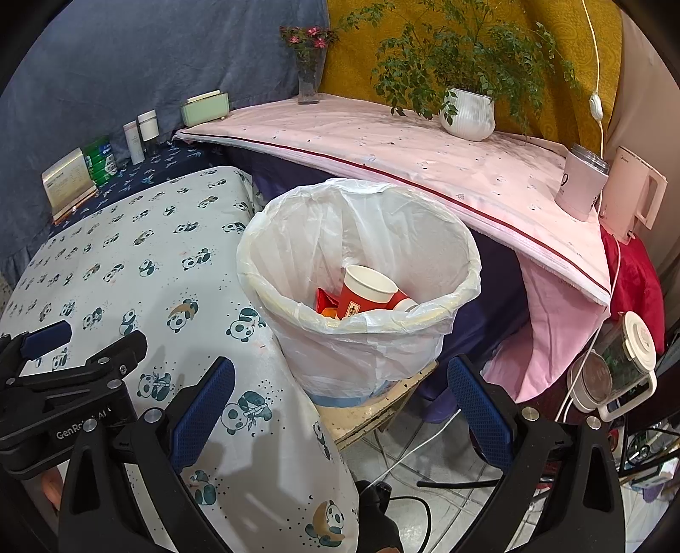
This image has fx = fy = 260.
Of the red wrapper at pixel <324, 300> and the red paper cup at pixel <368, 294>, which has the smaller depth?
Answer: the red paper cup
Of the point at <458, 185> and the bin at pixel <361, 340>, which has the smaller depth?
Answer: the bin at pixel <361, 340>
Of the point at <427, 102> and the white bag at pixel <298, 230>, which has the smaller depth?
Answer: the white bag at pixel <298, 230>
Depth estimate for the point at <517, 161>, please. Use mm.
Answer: 467 millimetres
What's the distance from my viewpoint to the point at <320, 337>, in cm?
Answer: 19.6 centimetres
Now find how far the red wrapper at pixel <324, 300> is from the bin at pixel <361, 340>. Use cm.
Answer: 24.2 centimetres
